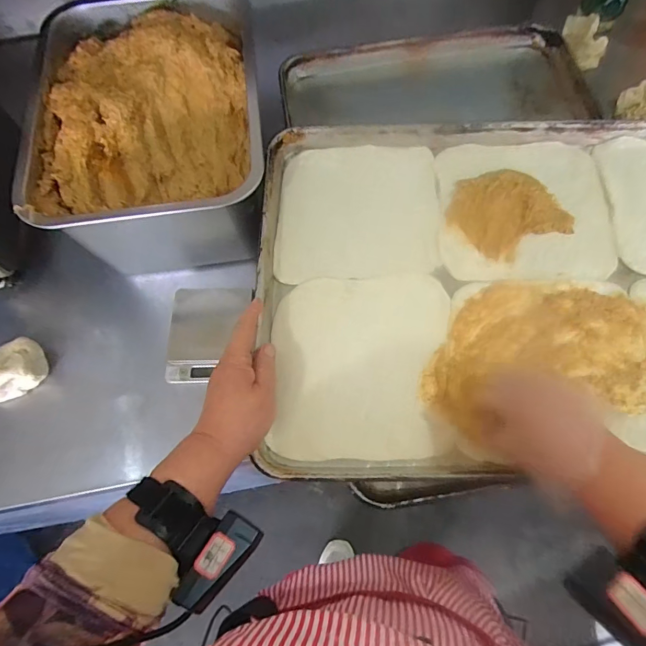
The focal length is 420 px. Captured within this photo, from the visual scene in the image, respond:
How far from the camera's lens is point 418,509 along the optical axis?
47.10 inches

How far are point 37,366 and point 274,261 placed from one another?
0.33m

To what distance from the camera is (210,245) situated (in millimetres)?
548

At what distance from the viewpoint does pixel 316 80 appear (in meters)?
0.61

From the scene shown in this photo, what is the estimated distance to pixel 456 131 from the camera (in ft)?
1.65

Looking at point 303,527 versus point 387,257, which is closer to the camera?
point 387,257

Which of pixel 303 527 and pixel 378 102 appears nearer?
pixel 378 102

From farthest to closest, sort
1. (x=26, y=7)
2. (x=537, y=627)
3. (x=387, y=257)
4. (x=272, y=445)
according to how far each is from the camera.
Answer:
(x=537, y=627), (x=26, y=7), (x=387, y=257), (x=272, y=445)

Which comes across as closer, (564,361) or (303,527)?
(564,361)

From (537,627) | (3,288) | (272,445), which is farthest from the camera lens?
(537,627)

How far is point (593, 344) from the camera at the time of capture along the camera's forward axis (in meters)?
0.41

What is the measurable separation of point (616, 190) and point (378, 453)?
1.348 feet

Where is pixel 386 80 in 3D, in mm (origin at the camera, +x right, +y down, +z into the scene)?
(92, -342, 602)

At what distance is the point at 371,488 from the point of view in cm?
40.4

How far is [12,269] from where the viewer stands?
0.59 metres

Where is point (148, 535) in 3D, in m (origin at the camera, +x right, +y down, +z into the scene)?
(-0.123, 0.152, 0.296)

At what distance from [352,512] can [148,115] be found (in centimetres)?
107.1

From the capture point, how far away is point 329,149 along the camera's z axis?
1.736 ft

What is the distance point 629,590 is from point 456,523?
1.06 metres

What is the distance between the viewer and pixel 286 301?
448 mm

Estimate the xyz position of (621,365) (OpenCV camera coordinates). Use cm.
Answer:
(30.1, 4.3, 40.1)

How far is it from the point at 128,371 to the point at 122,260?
0.480 ft

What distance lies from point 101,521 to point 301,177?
40.9cm
